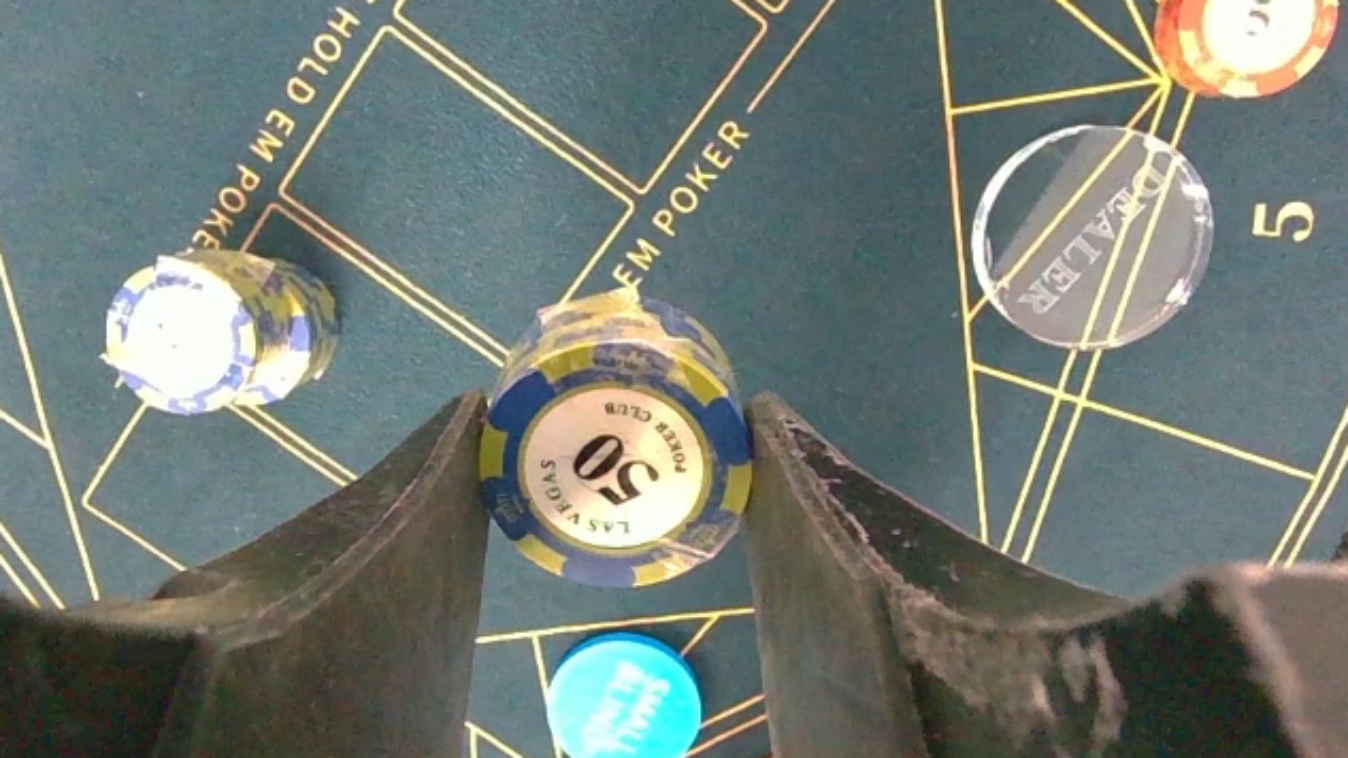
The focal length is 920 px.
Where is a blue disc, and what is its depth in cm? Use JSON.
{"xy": [622, 701], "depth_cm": 29.7}
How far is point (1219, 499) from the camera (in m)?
0.277
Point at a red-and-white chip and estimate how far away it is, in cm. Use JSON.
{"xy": [1248, 9], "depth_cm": 23.7}
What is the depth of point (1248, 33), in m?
0.238
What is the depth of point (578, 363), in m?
0.131
